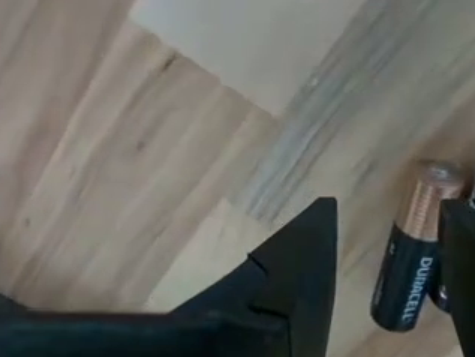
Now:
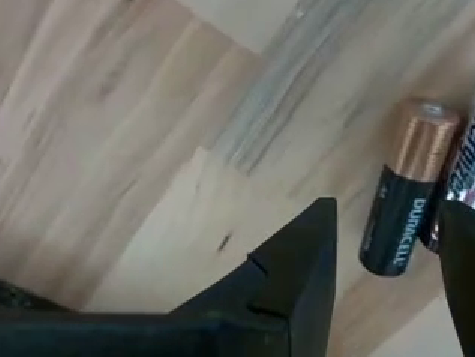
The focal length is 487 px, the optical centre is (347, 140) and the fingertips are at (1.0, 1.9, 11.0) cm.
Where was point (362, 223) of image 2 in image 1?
[373, 279]
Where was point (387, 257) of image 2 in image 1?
[397, 313]
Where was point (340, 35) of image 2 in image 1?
[353, 100]
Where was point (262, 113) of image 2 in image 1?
[281, 170]
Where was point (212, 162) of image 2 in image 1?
[234, 214]
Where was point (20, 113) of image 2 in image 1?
[66, 164]
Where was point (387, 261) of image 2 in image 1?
[397, 317]
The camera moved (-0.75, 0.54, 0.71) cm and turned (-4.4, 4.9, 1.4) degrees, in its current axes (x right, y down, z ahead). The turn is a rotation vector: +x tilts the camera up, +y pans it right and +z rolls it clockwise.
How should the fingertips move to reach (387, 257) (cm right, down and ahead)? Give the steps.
In image 1: (397, 313)
Lens distortion: small
Without the rotation = (397, 313) rotated by (4.4, -4.9, -1.4) degrees = (358, 270)
Parallax in x = 358 - 387 = -29 px
Pixels from centre = 358 - 347 = 11 px
Depth = (focal length × move right - pixels from centre × move ahead) / parallax = (487 × (-0.75) - 11 × 0.71) / (-29) = (-365.25 - 7.81) / (-29) = -373.06 / (-29) = 12.9 cm
Right of the camera = (x - centre x) × depth / focal length = (387 - 347) × 12.9 / 487 = 1.1 cm
Down from the camera = (y - centre y) × depth / focal length = (257 - 140) × 12.9 / 487 = 3.1 cm
Offset = (right, down, depth) - fingertips = (1.1, 3.1, 12.9) - (1.0, 1.9, 11.0) = (0.1, 1.2, 1.9) cm
Would the fingertips close on that exact spot? maybe
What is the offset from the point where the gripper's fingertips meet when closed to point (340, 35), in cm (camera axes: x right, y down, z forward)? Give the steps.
In image 1: (353, 100)
Lens distortion: small
Without the rotation = (353, 100) rotated by (4.4, -4.9, -1.4) degrees = (310, 62)
Parallax in x = 310 - 340 = -30 px
Pixels from centre = 310 - 347 = -37 px
Depth = (focal length × move right - pixels from centre × move ahead) / parallax = (487 × (-0.75) - (-37) × 0.71) / (-30) = (-365.25 - (-26.27)) / (-30) = -338.98 / (-30) = 11.3 cm
Right of the camera = (x - centre x) × depth / focal length = (340 - 347) × 11.3 / 487 = -0.2 cm
Down from the camera = (y - centre y) × depth / focal length = (35 - 140) × 11.3 / 487 = -2.4 cm
Offset = (right, down, depth) - fingertips = (-0.2, -2.4, 11.3) - (1.0, 1.9, 11.0) = (-1.2, -4.3, 0.3) cm
Would the fingertips close on that exact spot? no
